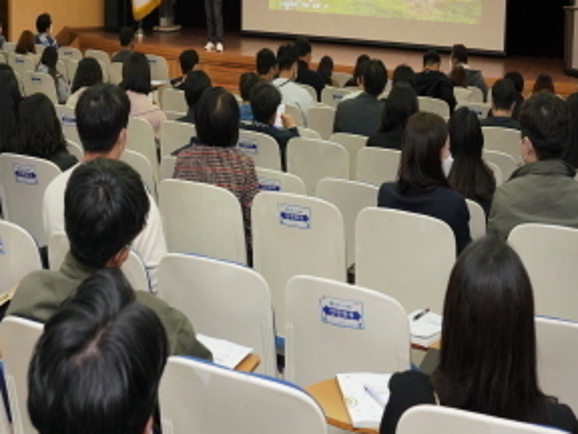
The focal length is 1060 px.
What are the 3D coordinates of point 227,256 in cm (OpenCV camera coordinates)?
(-28, 18, 484)

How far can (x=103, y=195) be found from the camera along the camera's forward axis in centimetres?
292

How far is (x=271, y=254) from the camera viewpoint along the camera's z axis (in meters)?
4.68

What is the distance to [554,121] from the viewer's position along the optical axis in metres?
4.86

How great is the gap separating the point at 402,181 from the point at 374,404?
191 cm

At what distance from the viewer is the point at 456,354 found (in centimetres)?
243

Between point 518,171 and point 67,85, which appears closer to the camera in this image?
point 518,171

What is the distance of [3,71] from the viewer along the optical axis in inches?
261

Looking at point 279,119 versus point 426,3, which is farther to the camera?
point 426,3

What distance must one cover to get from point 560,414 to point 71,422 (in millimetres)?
1241

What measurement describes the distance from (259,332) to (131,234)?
734 mm

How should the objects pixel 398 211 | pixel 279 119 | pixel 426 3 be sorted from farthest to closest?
pixel 426 3 > pixel 279 119 > pixel 398 211

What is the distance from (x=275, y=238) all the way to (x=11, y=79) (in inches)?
108

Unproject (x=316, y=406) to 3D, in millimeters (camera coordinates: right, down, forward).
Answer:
(59, 417, 2386)

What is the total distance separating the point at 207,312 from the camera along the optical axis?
11.8ft

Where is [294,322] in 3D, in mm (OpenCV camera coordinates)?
(15, 335, 3435)

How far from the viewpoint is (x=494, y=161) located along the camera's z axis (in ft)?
21.0

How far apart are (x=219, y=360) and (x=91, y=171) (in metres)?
0.65

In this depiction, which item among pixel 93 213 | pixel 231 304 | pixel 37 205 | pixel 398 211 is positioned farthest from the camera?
pixel 37 205

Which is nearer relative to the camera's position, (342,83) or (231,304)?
(231,304)

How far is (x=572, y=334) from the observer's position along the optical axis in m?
2.97

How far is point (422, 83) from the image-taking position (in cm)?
893

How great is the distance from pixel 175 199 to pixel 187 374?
2.36m
